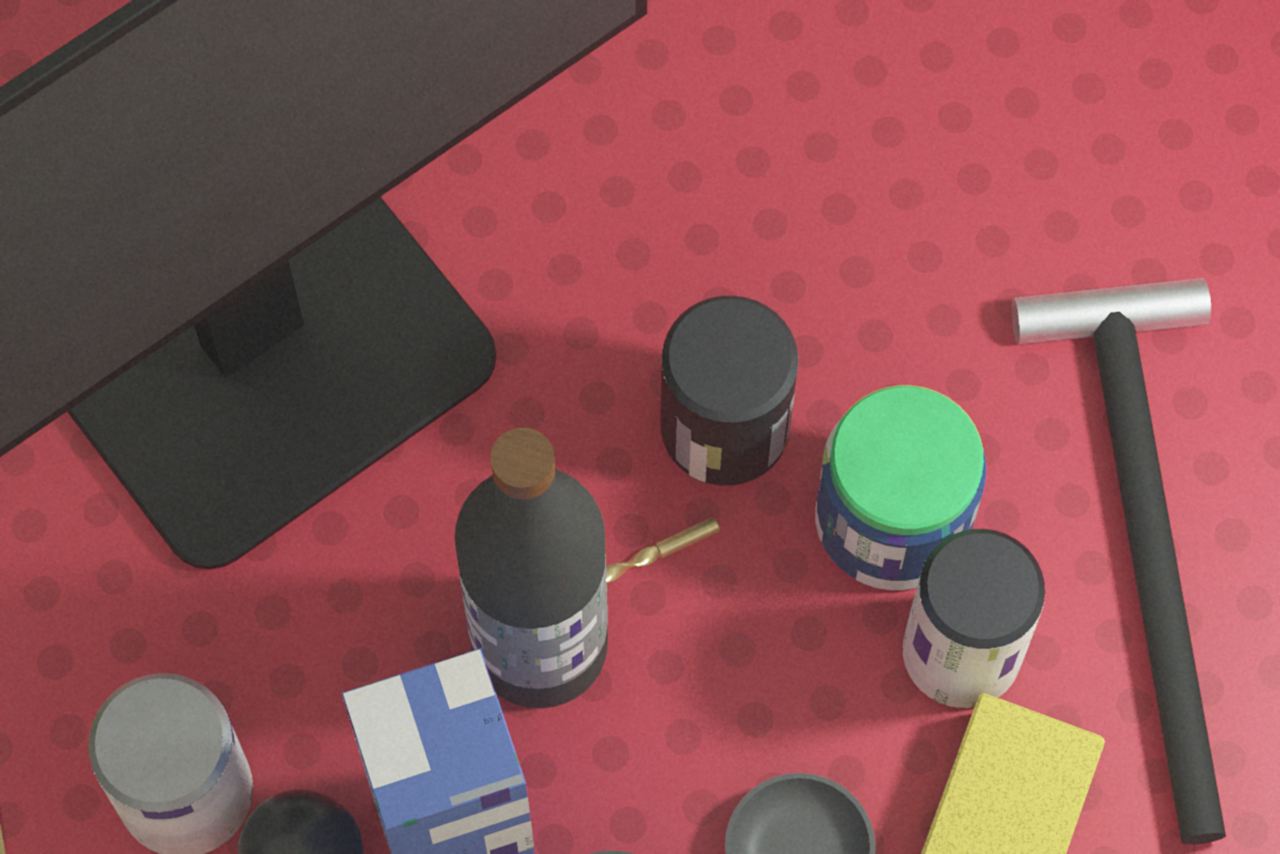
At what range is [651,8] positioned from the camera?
197.7 centimetres

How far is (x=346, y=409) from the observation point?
1.876 m

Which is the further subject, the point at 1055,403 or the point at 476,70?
the point at 1055,403

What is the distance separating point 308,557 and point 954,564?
0.374m

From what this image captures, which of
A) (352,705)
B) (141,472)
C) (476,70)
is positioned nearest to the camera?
(352,705)

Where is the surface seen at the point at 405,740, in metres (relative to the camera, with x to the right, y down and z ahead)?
(-0.114, 0.153, 1.607)

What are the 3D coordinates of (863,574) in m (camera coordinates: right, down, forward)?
(0.124, 0.082, 1.830)

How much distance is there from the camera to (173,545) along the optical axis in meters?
1.848

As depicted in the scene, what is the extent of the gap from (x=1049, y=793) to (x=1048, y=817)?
0.013 m

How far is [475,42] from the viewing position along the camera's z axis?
171.6 centimetres

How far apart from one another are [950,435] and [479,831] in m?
0.337

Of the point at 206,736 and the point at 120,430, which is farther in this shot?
the point at 120,430

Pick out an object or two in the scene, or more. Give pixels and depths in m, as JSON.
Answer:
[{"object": "jar", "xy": [897, 484], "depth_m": 1.761}]

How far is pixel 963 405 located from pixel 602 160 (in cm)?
25.8

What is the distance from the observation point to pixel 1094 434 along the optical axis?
1882 mm

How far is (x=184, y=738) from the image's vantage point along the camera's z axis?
1.705m

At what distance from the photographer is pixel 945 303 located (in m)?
1.910

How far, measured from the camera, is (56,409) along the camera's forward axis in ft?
5.706
